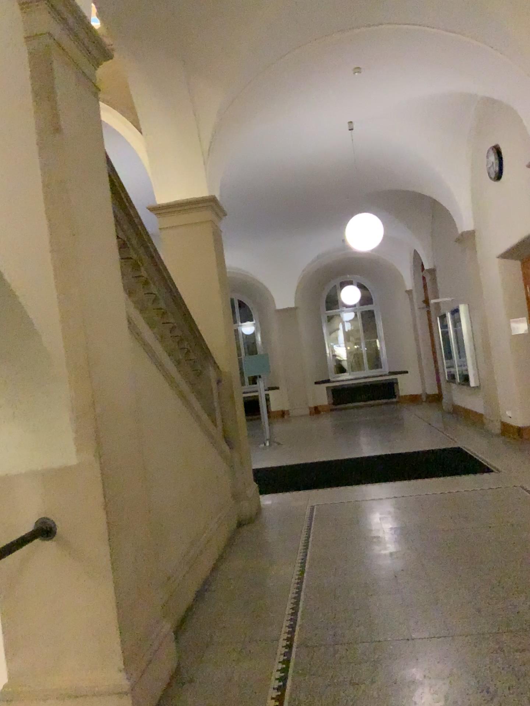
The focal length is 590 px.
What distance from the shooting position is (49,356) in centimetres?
245

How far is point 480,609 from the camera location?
10.6ft

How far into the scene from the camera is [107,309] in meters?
2.82

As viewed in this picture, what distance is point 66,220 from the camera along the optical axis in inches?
104

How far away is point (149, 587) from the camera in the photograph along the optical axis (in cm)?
286

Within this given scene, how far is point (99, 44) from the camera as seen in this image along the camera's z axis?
3.05m

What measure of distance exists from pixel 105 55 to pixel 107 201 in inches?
31.1

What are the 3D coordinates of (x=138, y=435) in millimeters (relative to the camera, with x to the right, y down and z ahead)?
(-689, 496, 3223)

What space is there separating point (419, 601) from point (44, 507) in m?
2.21

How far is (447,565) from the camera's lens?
393 cm

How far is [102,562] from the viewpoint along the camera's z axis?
2482 mm

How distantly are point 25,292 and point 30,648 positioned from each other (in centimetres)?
152

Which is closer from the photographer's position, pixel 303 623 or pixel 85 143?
pixel 85 143

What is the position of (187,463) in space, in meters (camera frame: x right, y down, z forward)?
(-0.58, 0.90, 4.47)

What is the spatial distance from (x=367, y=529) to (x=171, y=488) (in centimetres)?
188

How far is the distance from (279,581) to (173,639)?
956 mm

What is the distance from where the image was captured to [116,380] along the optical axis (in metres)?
2.73

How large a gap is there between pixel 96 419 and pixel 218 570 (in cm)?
227

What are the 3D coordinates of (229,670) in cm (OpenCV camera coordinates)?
(-17, 162, 292)
